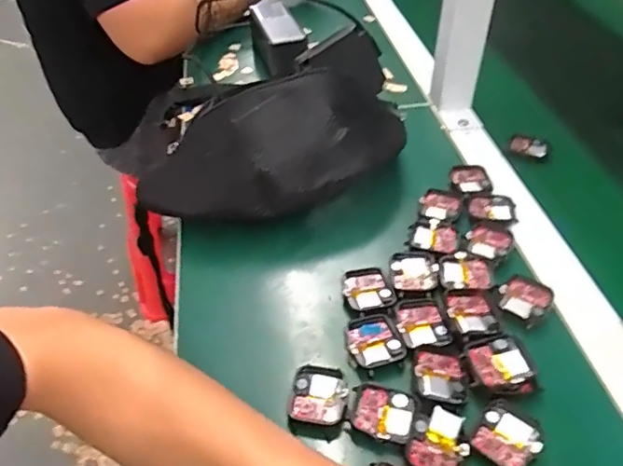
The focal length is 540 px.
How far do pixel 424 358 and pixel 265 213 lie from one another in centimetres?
18.7

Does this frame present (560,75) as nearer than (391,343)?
No

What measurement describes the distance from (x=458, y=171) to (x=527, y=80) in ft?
2.988

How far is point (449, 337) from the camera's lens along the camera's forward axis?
1.309 feet

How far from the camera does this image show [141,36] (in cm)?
76.0

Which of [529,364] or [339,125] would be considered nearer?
[529,364]

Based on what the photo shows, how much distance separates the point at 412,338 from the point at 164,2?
60.3cm

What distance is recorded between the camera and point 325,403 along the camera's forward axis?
36.4 centimetres

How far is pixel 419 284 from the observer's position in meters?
0.436

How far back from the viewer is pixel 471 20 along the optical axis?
1.884 ft

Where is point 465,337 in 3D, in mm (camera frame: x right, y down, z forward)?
(111, 76, 387)

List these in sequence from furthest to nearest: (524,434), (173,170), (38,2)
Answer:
(38,2) > (173,170) > (524,434)

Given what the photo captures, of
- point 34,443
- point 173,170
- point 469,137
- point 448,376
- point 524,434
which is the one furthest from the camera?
point 34,443

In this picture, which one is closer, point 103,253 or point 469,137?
point 469,137

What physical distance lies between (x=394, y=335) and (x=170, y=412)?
173 mm

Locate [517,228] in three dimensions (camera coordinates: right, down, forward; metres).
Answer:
(0.186, -0.004, 0.485)

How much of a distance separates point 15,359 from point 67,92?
0.754m

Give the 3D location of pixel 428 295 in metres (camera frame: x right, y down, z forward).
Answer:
(0.093, 0.050, 0.427)

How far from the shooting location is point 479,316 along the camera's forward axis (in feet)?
1.326

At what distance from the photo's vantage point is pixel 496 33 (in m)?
1.226

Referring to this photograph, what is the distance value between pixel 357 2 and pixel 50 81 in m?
0.566

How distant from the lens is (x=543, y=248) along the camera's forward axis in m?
0.466

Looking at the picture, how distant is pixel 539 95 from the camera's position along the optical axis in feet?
4.390
